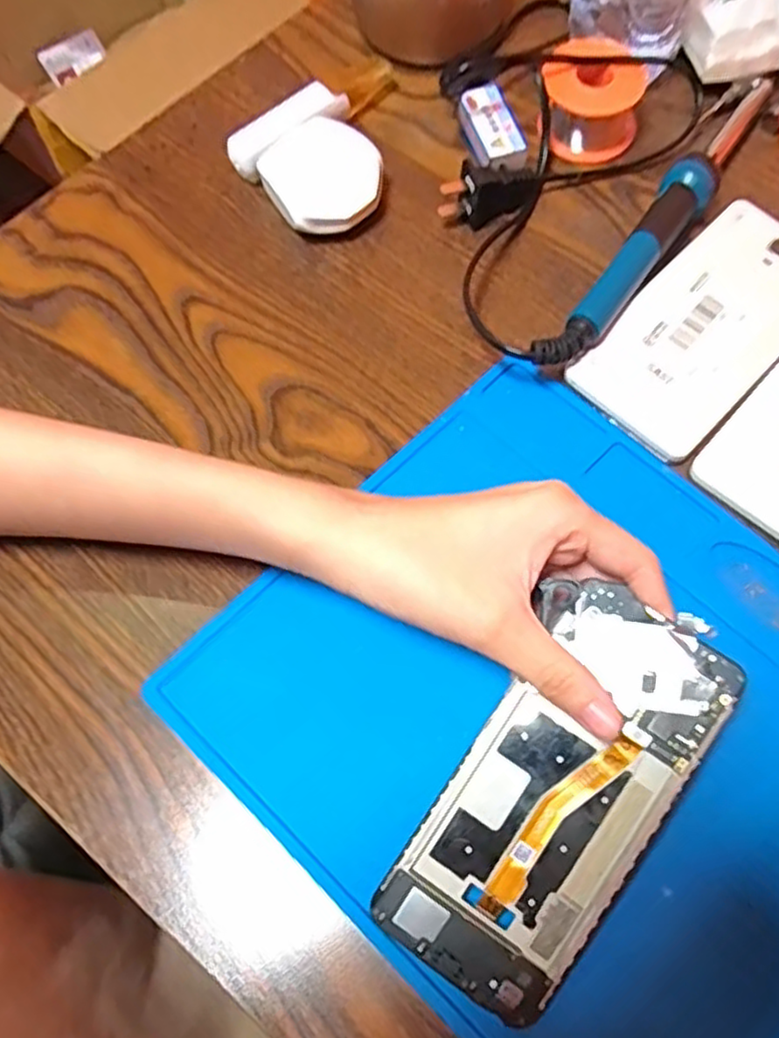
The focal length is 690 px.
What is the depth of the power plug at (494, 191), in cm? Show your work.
Edges: (441, 190), (537, 190)
Physical size across the line of sight ~ 4.9 cm
Size in the image = 537 - 441 = 96 px
Depth = focal length * physical size / size in the image = 690 * 4.9 / 96 = 35.2 cm
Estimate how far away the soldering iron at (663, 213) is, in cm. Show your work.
Edges: (771, 82), (545, 370)
Physical size across the line of sight ~ 18.4 cm
Size in the image = sqrt((771 - 545)**2 + (370 - 82)**2) = 366 px
Depth = focal length * physical size / size in the image = 690 * 18.4 / 366 = 34.7 cm
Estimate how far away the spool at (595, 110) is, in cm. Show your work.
Edges: (595, 37), (595, 167)
Physical size across the line of sight ~ 7.0 cm
Size in the image = 167 - 37 = 130 px
Depth = focal length * physical size / size in the image = 690 * 7.0 / 130 = 37.2 cm
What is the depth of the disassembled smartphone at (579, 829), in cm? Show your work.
Edges: (682, 613), (448, 983)
Physical size across the line of sight ~ 15.9 cm
Size in the image = sqrt((682 - 448)**2 + (983 - 613)**2) = 438 px
Depth = focal length * physical size / size in the image = 690 * 15.9 / 438 = 25.0 cm
